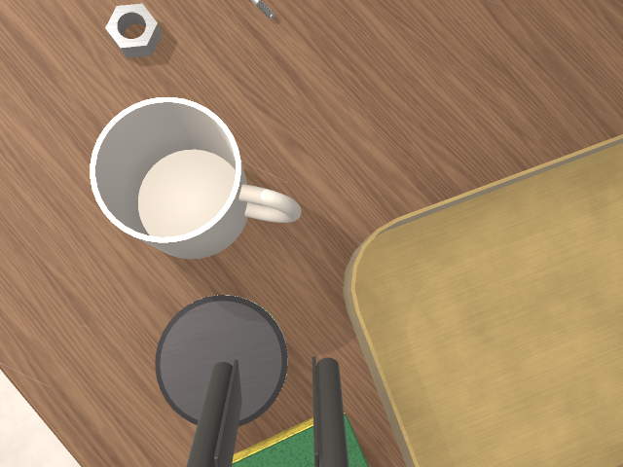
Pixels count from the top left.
How far should you strafe to line up with the nut in cm? Use a full sentence.
Relative to the jaws, the side-to-side position of the nut is 12.2cm left.

how should the end effector move to reach the bolt, relative to itself
Measure in cm. Use a full sentence.
Getting the fingertips onto the bolt requires moving 2.4cm left, 8.4cm up and 34.9cm forward.

Which direction, left or right, aligns the end effector with the tray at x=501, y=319? Use a full sentence.
Measured against the claw, the tray lies right.

How far should the hand move laterally to line up with the surface at x=178, y=90 in cm? Use a full sentence.
Measured left/right from the fingertips, the surface at x=178, y=90 sits 8.7cm left.

Test item: indicate whether the can is located left or right of the gripper. Use a full sentence.
Horizontally, the can is offset from the gripper to the left.

